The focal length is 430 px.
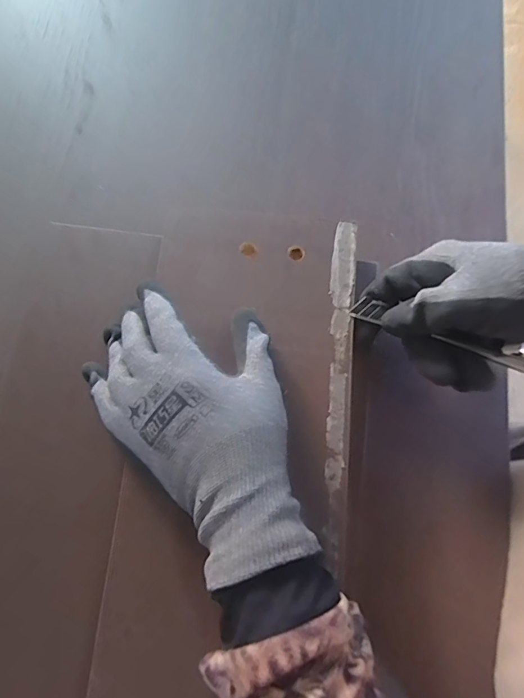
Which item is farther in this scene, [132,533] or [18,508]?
[18,508]

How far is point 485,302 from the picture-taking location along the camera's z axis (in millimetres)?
245

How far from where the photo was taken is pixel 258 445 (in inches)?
9.25

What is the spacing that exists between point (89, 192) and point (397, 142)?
10.94 inches

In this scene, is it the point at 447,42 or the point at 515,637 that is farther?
the point at 447,42

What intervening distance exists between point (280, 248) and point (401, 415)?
156 millimetres

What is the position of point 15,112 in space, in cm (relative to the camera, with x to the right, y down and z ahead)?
(-23.0, -22.1, 40.5)

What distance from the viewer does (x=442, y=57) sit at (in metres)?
0.42

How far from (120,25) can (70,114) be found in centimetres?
11.0

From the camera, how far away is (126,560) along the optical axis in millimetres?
261

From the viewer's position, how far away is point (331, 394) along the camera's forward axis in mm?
294

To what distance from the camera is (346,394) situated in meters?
0.29

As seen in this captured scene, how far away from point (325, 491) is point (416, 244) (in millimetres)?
222

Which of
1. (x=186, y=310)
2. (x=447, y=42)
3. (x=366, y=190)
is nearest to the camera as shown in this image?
(x=186, y=310)

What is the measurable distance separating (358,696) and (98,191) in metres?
0.39

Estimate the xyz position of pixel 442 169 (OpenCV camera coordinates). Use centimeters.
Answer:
(16.0, -16.0, 38.7)

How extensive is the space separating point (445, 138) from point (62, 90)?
356mm

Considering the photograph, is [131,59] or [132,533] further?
[131,59]

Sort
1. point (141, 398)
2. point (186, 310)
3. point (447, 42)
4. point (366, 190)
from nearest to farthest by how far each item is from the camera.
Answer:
point (141, 398), point (186, 310), point (366, 190), point (447, 42)

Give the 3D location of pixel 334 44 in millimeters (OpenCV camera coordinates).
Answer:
(71, -297, 423)

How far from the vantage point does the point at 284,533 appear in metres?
0.22

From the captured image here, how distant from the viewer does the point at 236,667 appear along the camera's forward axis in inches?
7.67

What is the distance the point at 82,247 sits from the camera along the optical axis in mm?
343
